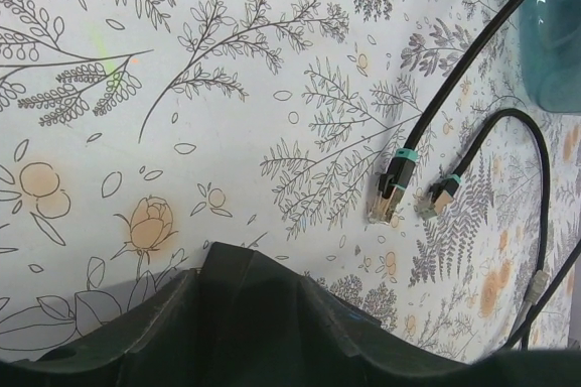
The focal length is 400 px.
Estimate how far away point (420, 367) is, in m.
0.06
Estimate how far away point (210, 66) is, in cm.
14.8
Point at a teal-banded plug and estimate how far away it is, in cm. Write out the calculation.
Location: (394, 181)
Edges: (374, 222), (408, 149)
Size in the image = √((408 − 374)² + (222 − 149)²) = 81 px
Physical size ≈ 4.4 cm
Distance = focal length × physical size ÷ size in the image = 400 × 4.4 ÷ 81 = 21.7 cm
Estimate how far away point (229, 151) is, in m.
0.16
